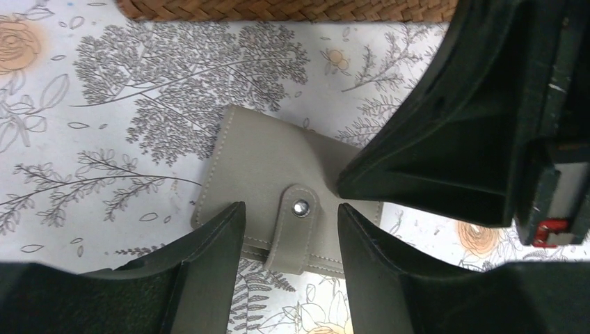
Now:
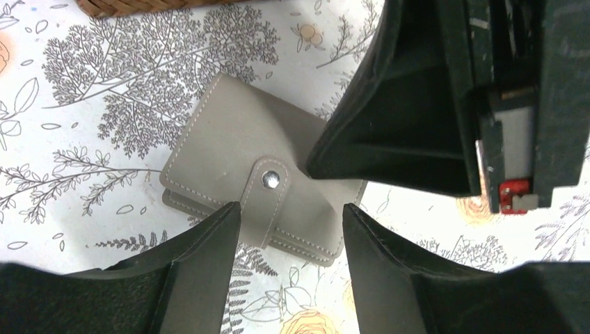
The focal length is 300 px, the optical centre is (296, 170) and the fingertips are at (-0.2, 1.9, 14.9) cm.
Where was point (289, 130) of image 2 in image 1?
[319, 150]
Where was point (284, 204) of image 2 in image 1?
[314, 230]
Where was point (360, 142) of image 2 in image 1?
[399, 171]
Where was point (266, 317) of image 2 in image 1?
[282, 333]
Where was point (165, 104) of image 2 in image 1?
[196, 113]
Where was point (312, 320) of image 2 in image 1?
out of view
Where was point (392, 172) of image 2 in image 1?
[422, 200]
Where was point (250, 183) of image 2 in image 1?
[282, 212]
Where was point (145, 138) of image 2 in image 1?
[174, 146]
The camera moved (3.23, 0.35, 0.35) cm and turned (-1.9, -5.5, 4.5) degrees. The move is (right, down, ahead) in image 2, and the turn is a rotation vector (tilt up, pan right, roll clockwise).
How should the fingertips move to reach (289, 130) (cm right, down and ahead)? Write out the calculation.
Match in image 1: (319, 150)
Lens distortion: small
With the camera's turn undone = (319, 150) rotated by (1.9, 5.5, -4.5) degrees = (346, 137)
Parallax in x = 346 - 289 = 57 px
Pixels from centre = 346 - 296 = 50 px
Depth = (focal length * move right - pixels from centre * move ahead) / parallax = (300 * 3.23 - 50 * 0.35) / 57 = (969 - 17.5) / 57 = 951.5 / 57 = 16.7 cm
Right of the camera = (x - centre x) * depth / focal length = (289 - 296) * 16.7 / 300 = -0.4 cm
Down from the camera = (y - centre y) * depth / focal length = (130 - 170) * 16.7 / 300 = -2.2 cm
From the fingertips = (right, down, depth) - fingertips = (-0.4, -2.2, 16.7) - (-0.2, 1.9, 14.9) = (-0.2, -4.1, 1.8) cm
Between the fingers? no
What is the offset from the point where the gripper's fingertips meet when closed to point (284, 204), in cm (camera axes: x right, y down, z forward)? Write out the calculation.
Match in image 1: (314, 230)
Lens distortion: small
With the camera's turn undone = (314, 230) rotated by (1.9, 5.5, -4.5) degrees = (347, 218)
Parallax in x = 347 - 284 = 63 px
Pixels from centre = 347 - 296 = 51 px
Depth = (focal length * move right - pixels from centre * move ahead) / parallax = (300 * 3.23 - 51 * 0.35) / 63 = (969 - 17.85) / 63 = 951.15 / 63 = 15.1 cm
Right of the camera = (x - centre x) * depth / focal length = (284 - 296) * 15.1 / 300 = -0.6 cm
Down from the camera = (y - centre y) * depth / focal length = (204 - 170) * 15.1 / 300 = 1.7 cm
From the fingertips = (right, down, depth) - fingertips = (-0.6, 1.7, 15.1) - (-0.2, 1.9, 14.9) = (-0.4, -0.2, 0.2) cm
Between the fingers? yes
